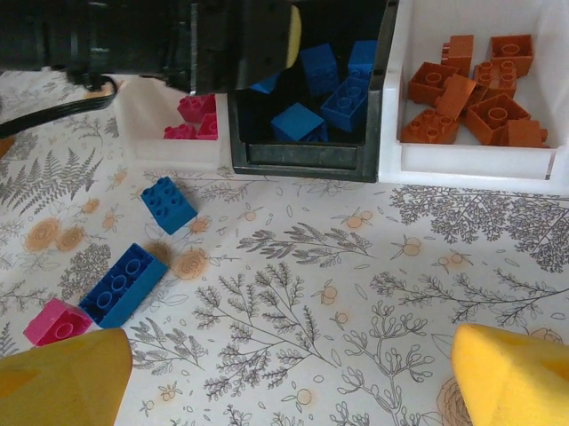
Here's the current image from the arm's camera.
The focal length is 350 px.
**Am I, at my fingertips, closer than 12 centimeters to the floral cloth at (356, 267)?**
No.

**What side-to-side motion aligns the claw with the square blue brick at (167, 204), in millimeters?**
Left: 106 millimeters.

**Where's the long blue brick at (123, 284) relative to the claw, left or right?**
Left.

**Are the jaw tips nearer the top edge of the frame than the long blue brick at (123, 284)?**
No.

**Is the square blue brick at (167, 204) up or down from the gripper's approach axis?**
Down.

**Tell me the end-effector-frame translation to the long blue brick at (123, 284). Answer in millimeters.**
Left: 132 millimeters, down: 98 millimeters, forward: 159 millimeters.

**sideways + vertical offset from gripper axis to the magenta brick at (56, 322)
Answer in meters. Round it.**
Left: 0.17 meters, down: 0.11 meters.

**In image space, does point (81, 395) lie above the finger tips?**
No.

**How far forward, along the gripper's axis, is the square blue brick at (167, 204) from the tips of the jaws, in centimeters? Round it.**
Approximately 22 centimeters.

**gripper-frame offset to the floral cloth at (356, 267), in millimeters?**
Right: 50 millimeters, down: 72 millimeters, forward: 143 millimeters.

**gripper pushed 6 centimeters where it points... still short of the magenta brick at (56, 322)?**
Yes.

